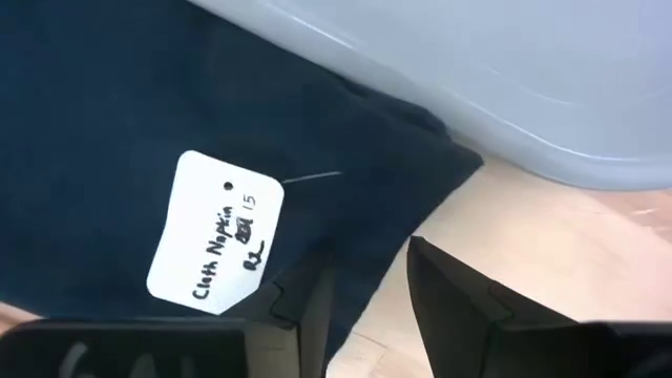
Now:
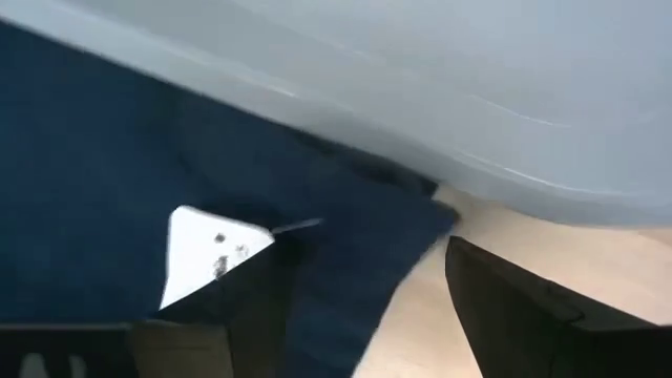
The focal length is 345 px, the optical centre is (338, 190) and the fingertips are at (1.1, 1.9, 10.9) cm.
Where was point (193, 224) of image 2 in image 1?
[200, 170]
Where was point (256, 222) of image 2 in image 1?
[268, 173]
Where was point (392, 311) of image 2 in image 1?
[389, 276]
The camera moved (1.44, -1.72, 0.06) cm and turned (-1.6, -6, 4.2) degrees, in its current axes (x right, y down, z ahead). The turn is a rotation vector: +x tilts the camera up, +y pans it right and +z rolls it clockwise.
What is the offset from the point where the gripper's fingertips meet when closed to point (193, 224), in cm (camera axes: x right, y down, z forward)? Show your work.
Match in image 1: (200, 170)
Lens distortion: small
With the camera's turn undone = (200, 170) rotated by (1.6, 6, -4.2) degrees = (239, 170)
Disparity in y = 170 - 224 = -54 px
Pixels from centre = 170 - 190 = -20 px
Depth = (focal length * move down - pixels from centre * move ahead) / disparity = (345 * (-1.72) - (-20) * 0.06) / (-54) = (-593.4 - (-1.2)) / (-54) = -592.2 / (-54) = 11.0 cm
Right of the camera = (x - centre x) * depth / focal length = (193 - 338) * 11.0 / 345 = -4.6 cm
Down from the camera = (y - centre y) * depth / focal length = (224 - 190) * 11.0 / 345 = 1.1 cm
From the fingertips = (right, down, depth) - fingertips = (-4.6, 1.1, 11.0) - (1.1, 1.9, 10.9) = (-5.7, -0.8, 0.1) cm
Would closing now pinch that exact spot? no
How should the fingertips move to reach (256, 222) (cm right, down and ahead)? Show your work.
Match in image 1: (268, 173)
Lens distortion: small
With the camera's turn undone = (268, 173) rotated by (1.6, 6, -4.2) degrees = (303, 167)
Disparity in y = 167 - 222 = -55 px
Pixels from centre = 167 - 190 = -23 px
Depth = (focal length * move down - pixels from centre * move ahead) / disparity = (345 * (-1.72) - (-23) * 0.06) / (-55) = (-593.4 - (-1.38)) / (-55) = -592.02 / (-55) = 10.8 cm
Right of the camera = (x - centre x) * depth / focal length = (256 - 338) * 10.8 / 345 = -2.6 cm
Down from the camera = (y - centre y) * depth / focal length = (222 - 190) * 10.8 / 345 = 1.0 cm
From the fingertips = (right, down, depth) - fingertips = (-2.6, 1.0, 10.8) - (1.1, 1.9, 10.9) = (-3.7, -0.9, -0.1) cm
Would closing now pinch that exact spot? maybe
